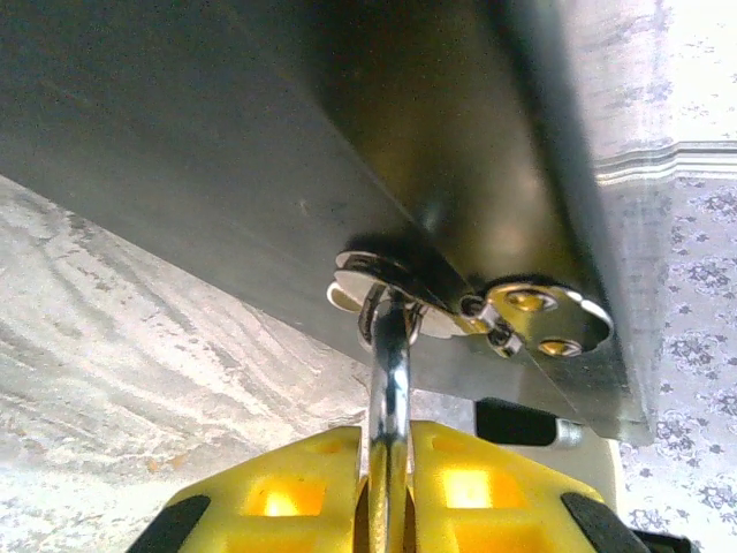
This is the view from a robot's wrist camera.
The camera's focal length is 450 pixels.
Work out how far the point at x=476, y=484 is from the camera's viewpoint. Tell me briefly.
The point at x=476, y=484 sits about 70 millimeters away.

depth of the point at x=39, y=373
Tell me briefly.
I'd say 104 millimeters.

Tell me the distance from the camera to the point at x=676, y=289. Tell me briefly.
Around 629 millimeters.

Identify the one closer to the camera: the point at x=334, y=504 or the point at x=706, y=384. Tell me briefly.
The point at x=334, y=504, I think.

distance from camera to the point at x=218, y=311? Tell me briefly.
The camera is 140 millimeters from the point at x=218, y=311.

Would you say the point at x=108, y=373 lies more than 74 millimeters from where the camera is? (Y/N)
Y

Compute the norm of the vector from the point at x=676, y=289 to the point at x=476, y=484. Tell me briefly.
699 millimeters or so.

